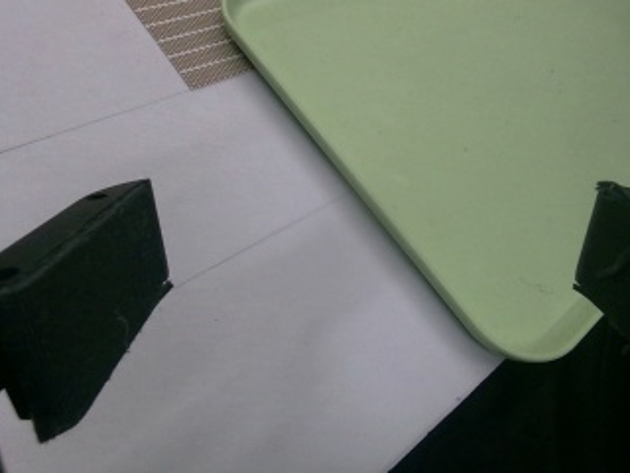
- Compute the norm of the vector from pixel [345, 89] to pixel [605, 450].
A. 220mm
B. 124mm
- A
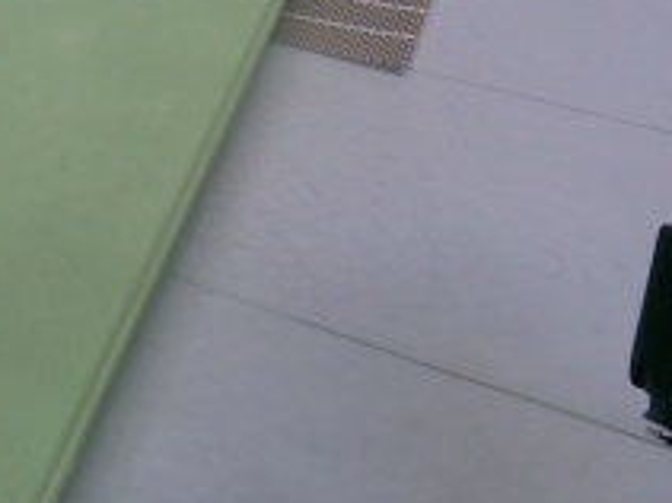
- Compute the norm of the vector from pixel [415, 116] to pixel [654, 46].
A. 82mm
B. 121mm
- A
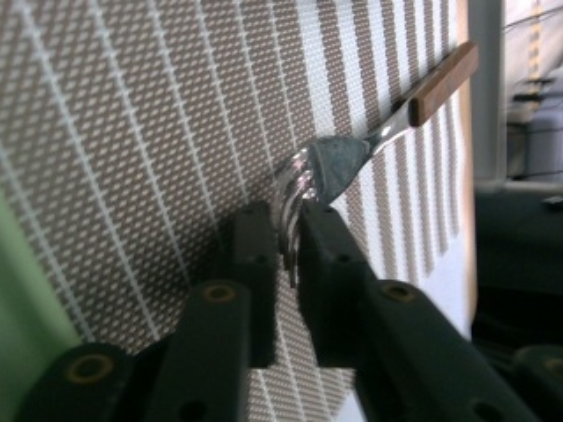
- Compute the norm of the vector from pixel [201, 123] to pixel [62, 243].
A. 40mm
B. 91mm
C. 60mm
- A
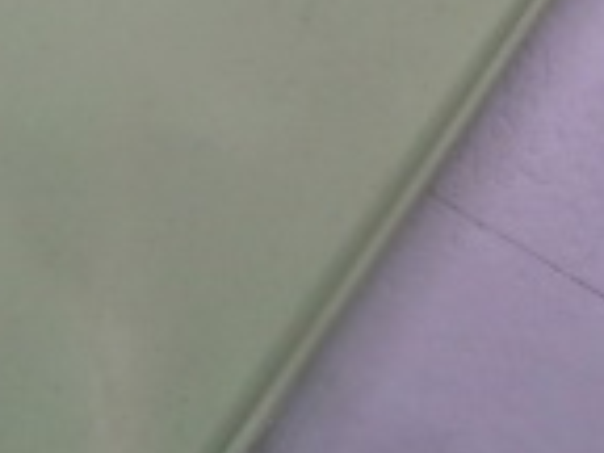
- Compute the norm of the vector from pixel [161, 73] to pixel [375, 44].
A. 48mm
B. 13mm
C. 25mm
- A
